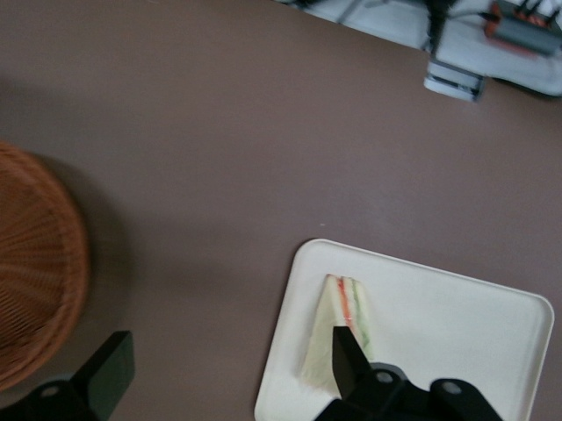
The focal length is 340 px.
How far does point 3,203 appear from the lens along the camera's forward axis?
39.8 cm

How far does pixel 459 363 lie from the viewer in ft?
1.533

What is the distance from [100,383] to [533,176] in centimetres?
55.8

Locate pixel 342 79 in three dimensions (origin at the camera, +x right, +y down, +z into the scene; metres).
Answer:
(0.077, -0.179, 0.449)

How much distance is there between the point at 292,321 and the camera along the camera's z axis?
444 millimetres

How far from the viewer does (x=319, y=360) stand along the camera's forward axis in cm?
44.8

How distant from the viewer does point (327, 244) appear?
1.473 ft

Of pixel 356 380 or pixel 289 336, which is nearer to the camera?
pixel 356 380

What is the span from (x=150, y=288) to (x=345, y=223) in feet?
0.868

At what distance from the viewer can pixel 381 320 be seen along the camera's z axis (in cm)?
45.6

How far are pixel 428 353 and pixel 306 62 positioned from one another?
16.71 inches

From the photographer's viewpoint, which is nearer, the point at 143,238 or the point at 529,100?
the point at 143,238

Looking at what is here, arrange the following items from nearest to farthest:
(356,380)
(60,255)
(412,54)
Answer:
(356,380), (60,255), (412,54)

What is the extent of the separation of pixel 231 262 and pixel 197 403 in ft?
0.615

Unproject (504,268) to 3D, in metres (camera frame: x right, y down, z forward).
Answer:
(0.308, 0.075, 0.472)

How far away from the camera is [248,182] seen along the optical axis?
440 millimetres

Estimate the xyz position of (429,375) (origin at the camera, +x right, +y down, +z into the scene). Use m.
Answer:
(0.200, 0.221, 0.463)

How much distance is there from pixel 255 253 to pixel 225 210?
0.068 m

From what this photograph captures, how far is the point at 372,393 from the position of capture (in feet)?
0.319

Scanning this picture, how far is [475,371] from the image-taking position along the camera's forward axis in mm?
469

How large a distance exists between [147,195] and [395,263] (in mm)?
335

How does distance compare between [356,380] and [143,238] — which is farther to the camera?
[143,238]

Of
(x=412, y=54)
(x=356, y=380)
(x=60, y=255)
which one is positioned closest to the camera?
(x=356, y=380)
